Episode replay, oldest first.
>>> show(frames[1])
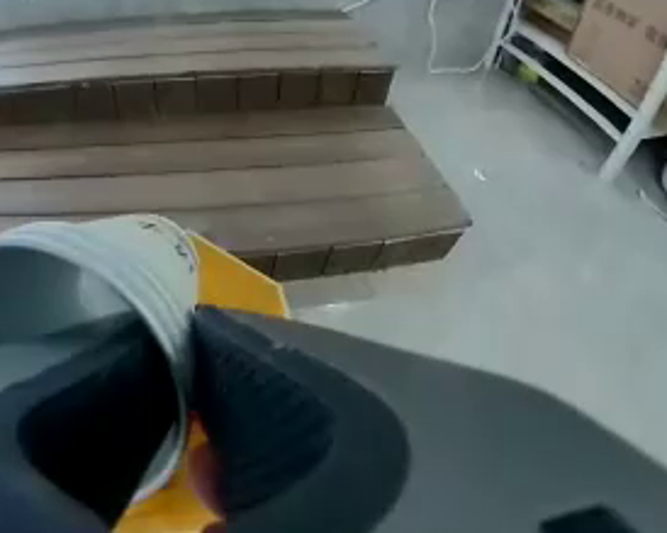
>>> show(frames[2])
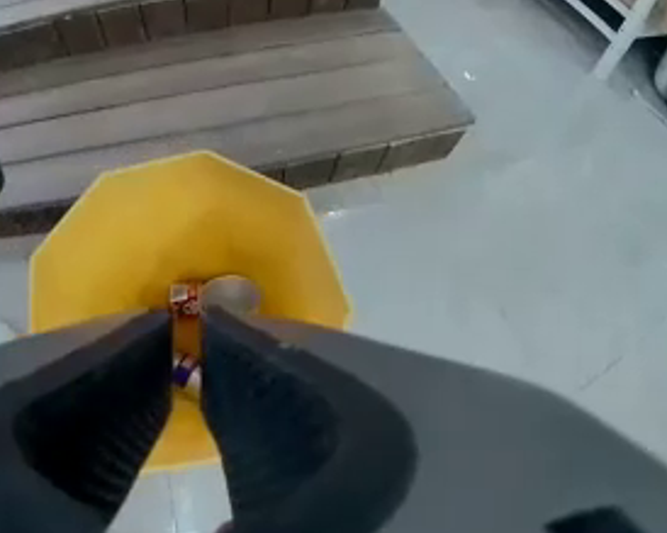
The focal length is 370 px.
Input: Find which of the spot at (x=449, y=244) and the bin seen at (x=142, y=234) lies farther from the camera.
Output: Of the spot at (x=449, y=244) and the bin seen at (x=142, y=234), the one sitting further away is the spot at (x=449, y=244).
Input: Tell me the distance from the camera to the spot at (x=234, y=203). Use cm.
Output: From the lens, the spot at (x=234, y=203) is about 33.3cm away.
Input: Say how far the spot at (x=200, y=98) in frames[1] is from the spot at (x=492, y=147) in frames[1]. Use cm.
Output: The vector from the spot at (x=200, y=98) in frames[1] to the spot at (x=492, y=147) in frames[1] has a length of 76.0cm.
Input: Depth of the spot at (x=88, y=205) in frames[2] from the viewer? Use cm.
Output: Measured from the camera, the spot at (x=88, y=205) in frames[2] is 25.2cm away.
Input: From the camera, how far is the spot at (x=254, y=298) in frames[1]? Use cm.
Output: The estimated depth of the spot at (x=254, y=298) in frames[1] from the camera is 31.0cm.
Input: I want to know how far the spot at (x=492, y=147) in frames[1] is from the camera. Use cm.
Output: From the lens, the spot at (x=492, y=147) in frames[1] is about 97.6cm away.
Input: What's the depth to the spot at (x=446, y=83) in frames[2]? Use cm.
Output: The spot at (x=446, y=83) in frames[2] sits 64.0cm from the camera.
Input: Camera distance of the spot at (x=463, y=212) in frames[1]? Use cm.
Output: The distance from the camera to the spot at (x=463, y=212) in frames[1] is 67.0cm.
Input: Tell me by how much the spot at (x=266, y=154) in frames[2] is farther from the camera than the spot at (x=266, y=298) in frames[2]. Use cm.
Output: The offset in depth of the spot at (x=266, y=154) in frames[2] relative to the spot at (x=266, y=298) in frames[2] is 6.9cm.
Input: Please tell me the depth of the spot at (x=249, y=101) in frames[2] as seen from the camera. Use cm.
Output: Along the camera's viewing axis, the spot at (x=249, y=101) in frames[2] is 53.8cm out.
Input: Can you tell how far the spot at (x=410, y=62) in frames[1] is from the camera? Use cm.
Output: In camera coordinates, the spot at (x=410, y=62) in frames[1] has a depth of 111.0cm.
